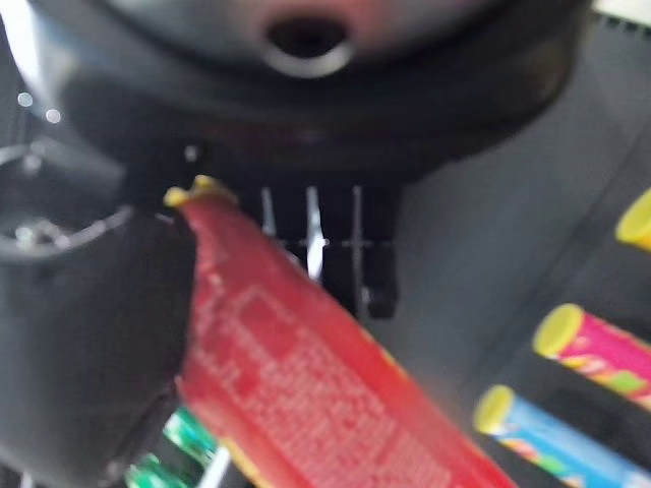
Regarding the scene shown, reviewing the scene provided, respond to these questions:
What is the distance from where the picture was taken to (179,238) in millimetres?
73

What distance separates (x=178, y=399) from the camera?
82mm

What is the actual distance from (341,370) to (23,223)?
3.50 inches

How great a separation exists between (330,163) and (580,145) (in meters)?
0.556

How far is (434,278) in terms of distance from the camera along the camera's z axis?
54.1 cm

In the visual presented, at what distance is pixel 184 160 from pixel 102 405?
0.056 m

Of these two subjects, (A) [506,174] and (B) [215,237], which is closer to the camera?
(B) [215,237]

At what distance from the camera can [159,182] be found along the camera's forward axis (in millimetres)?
74

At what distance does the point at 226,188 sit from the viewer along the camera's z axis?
88mm

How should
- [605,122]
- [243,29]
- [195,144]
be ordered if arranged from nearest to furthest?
[243,29] → [195,144] → [605,122]

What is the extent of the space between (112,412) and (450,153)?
0.092 meters

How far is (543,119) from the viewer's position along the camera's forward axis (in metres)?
0.473

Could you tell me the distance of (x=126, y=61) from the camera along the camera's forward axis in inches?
1.79

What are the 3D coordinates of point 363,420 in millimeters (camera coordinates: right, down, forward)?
(12, 52, 96)

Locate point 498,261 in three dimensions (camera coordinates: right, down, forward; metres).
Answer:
(0.281, 0.011, 0.500)

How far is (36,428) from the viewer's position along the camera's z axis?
63mm

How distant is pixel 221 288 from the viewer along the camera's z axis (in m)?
0.085

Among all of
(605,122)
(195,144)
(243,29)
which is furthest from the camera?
(605,122)

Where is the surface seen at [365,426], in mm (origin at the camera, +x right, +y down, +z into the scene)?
(13, 53, 96)

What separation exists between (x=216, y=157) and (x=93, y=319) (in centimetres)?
4.2

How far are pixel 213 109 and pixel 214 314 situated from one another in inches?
2.02

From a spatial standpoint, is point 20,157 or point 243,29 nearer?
point 243,29
